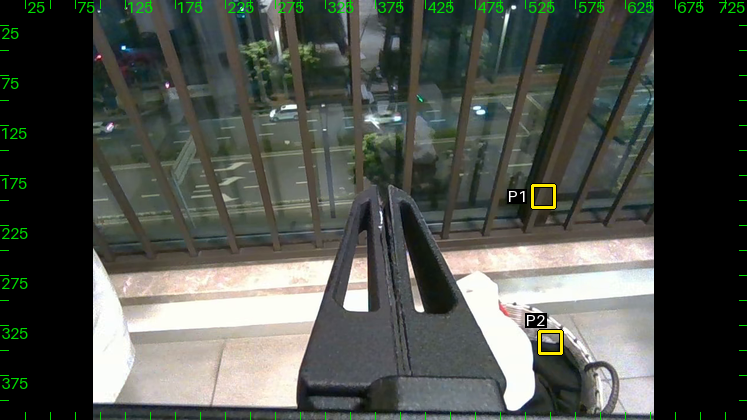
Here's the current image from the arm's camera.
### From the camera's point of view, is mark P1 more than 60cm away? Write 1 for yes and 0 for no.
1

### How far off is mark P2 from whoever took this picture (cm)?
89.1

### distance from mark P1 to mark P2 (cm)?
42.0

